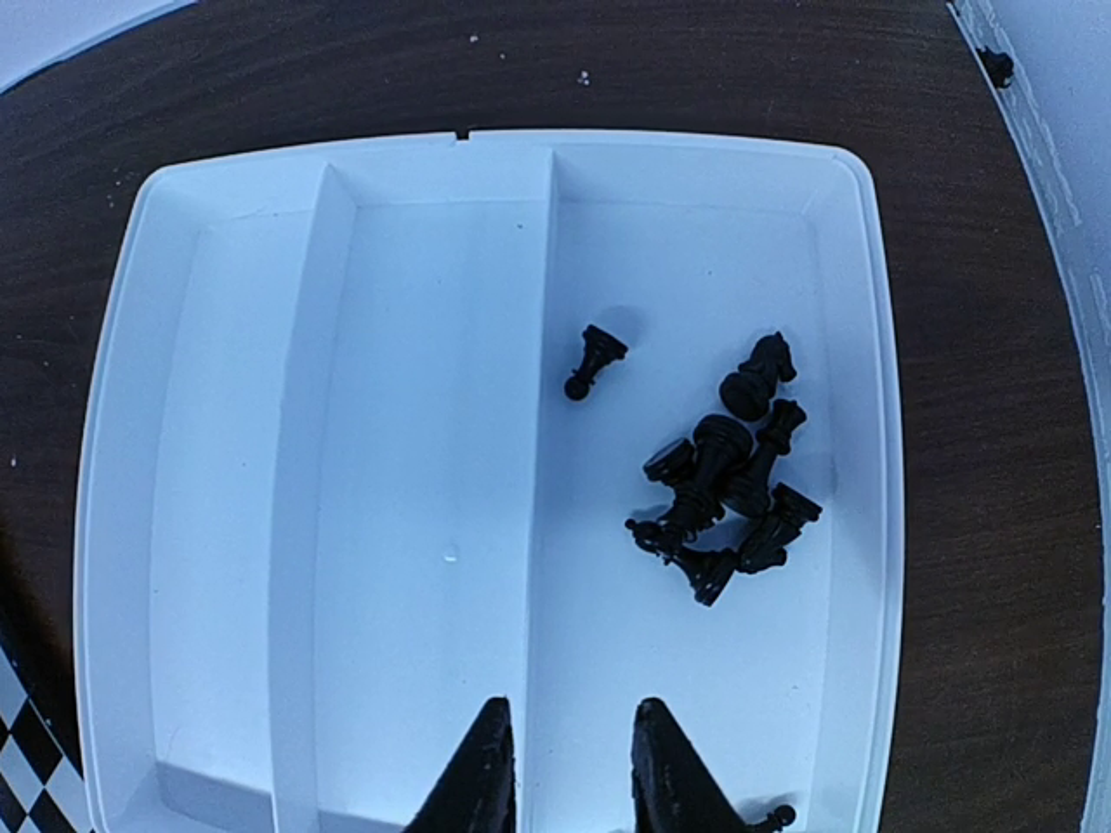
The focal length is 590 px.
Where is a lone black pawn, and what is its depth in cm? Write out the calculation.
Location: (594, 363)
Edge pixels: (564, 384), (612, 336)
Apparent size = √((612 - 564)² + (384 - 336)²) = 68 px
Physical size ≈ 2.2 cm
Depth = focal length × physical size / apparent size = 590 × 2.2 / 68 = 19.1 cm
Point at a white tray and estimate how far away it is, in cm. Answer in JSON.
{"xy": [122, 436], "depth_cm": 17.7}
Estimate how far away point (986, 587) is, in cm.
17.9
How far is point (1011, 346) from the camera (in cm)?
19.7
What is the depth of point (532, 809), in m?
0.17
